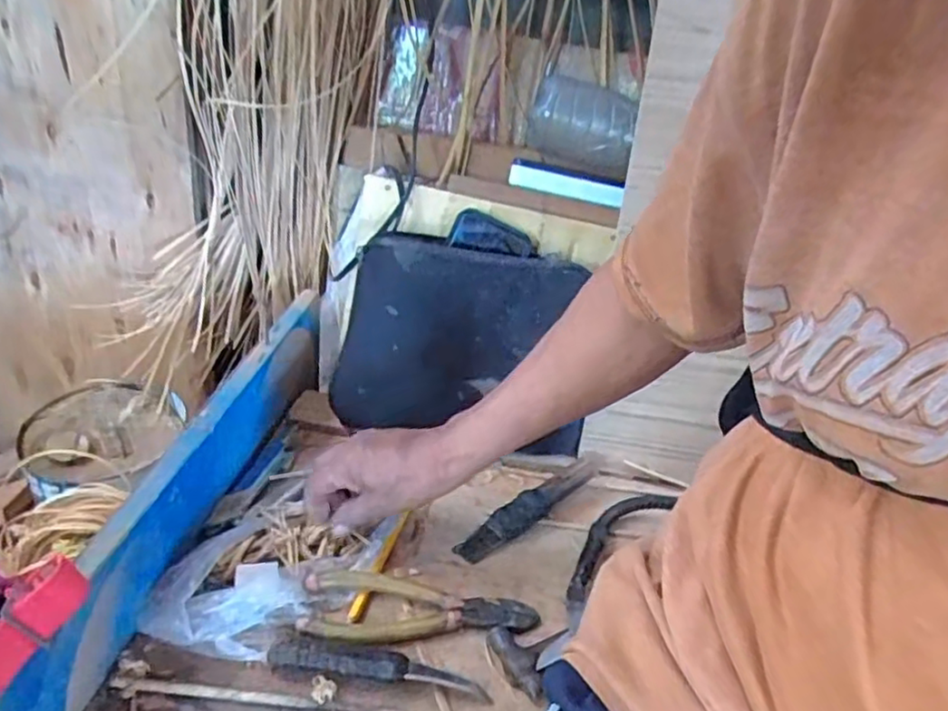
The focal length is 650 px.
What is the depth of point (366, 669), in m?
0.420
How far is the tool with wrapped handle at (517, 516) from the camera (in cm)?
57.8
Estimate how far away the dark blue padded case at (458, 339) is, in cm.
61.8
